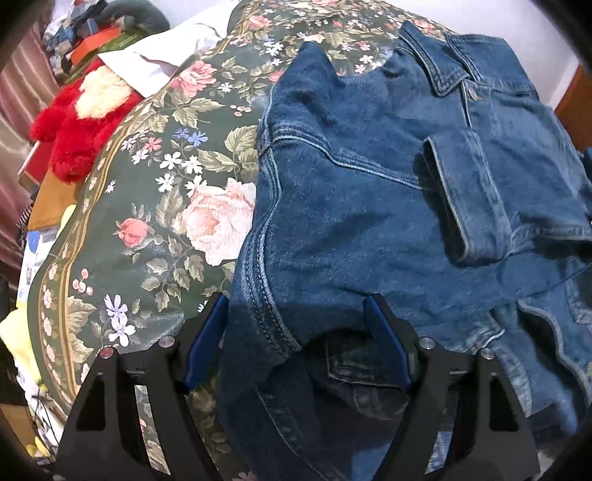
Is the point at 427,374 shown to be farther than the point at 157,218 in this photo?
No

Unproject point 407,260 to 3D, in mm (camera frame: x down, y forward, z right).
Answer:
(14, 128, 66)

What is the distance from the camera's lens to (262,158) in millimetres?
135

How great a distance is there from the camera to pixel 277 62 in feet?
0.626

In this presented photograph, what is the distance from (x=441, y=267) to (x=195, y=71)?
27.5 cm

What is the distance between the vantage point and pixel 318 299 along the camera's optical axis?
10.5 centimetres

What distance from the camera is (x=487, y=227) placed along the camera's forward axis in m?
0.109

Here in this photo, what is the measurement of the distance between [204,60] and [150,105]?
0.087m

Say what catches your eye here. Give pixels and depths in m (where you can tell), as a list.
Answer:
- blue denim jacket (370, 192): 0.139 m
- dark green floral bedspread (147, 229): 0.105 m
- white pillow (166, 55)

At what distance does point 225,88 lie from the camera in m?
0.176

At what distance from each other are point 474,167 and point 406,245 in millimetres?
81

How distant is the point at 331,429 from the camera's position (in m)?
0.088

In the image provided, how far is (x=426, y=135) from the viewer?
16.7 cm

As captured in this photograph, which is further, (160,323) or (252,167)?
(252,167)

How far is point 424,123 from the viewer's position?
17.0 centimetres

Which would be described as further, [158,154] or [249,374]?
[158,154]

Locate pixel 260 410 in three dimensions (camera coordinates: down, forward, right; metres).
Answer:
(0.092, 0.094, -0.020)

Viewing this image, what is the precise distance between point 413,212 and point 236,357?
0.140 metres
